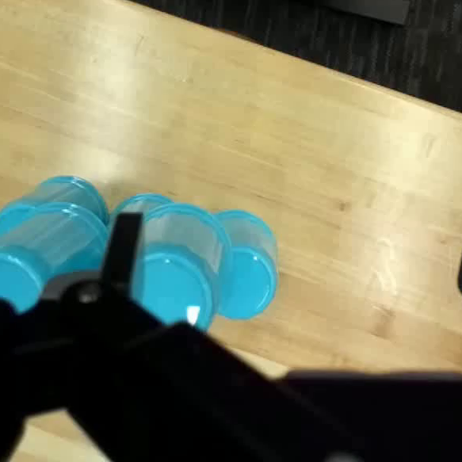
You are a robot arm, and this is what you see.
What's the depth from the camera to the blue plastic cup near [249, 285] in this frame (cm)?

37.7 cm

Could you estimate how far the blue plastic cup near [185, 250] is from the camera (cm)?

29.4 cm

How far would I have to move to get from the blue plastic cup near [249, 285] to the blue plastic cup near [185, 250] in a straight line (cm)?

9.7 cm

